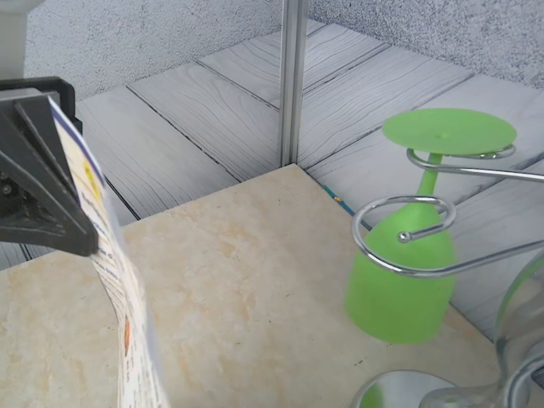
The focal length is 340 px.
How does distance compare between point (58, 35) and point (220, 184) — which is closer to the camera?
point (58, 35)

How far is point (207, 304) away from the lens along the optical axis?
486 millimetres

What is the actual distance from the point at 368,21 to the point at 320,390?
0.464 meters

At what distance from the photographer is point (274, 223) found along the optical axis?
61.8 cm

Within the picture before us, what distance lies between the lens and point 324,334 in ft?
1.517

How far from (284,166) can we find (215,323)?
0.374 m

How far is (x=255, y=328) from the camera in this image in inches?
18.17

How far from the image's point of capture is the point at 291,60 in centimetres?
65.8

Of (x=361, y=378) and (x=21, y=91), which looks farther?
(x=361, y=378)

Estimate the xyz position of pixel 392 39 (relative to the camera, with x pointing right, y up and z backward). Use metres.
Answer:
(0.147, 0.197, -0.521)

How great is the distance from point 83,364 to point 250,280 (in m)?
0.270

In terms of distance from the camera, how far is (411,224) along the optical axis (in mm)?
291

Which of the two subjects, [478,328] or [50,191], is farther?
[478,328]

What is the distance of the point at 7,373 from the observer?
0.382 metres

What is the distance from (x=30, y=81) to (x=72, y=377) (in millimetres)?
387

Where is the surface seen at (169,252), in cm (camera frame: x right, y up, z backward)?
(-17.9, -7.9, -56.0)

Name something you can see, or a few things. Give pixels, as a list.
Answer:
- sheet (130, 323)

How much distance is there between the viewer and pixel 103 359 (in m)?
0.409
